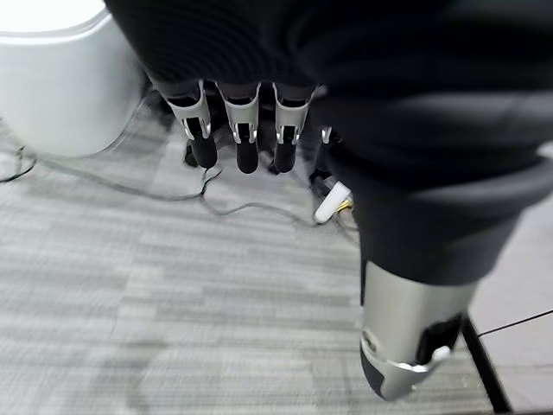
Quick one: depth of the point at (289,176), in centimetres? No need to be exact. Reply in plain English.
The distance between the lens and the point at (289,176) is 103 cm.
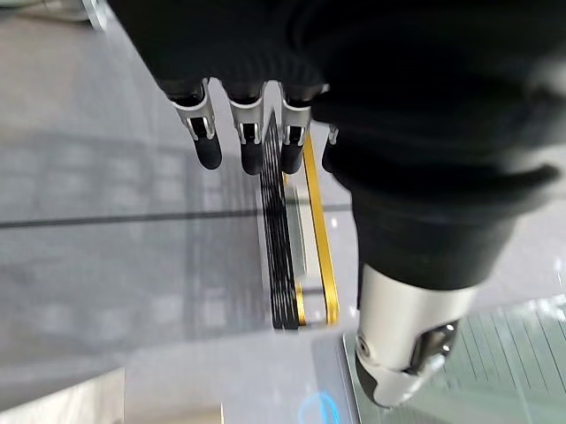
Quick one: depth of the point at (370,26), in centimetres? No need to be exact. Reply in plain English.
The distance between the lens and the point at (370,26) is 4 cm.
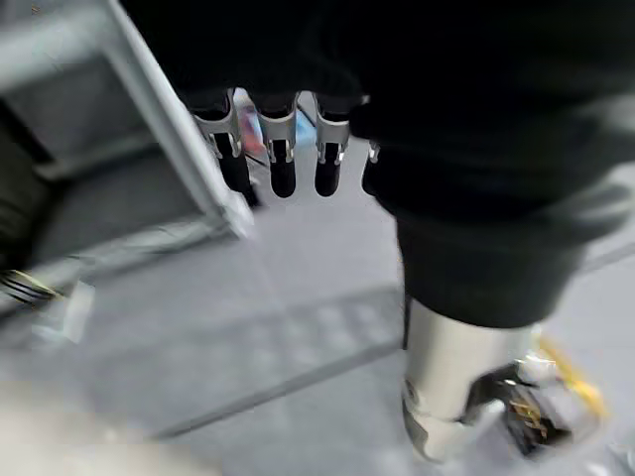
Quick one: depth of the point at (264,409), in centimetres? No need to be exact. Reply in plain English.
The distance between the lens and the point at (264,409) is 46 cm.
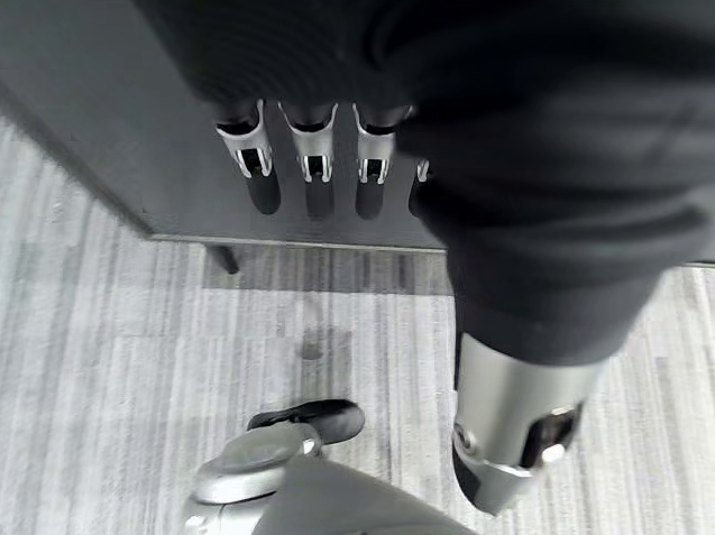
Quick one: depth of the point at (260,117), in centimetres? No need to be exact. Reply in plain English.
The distance between the lens and the point at (260,117) is 14 cm.
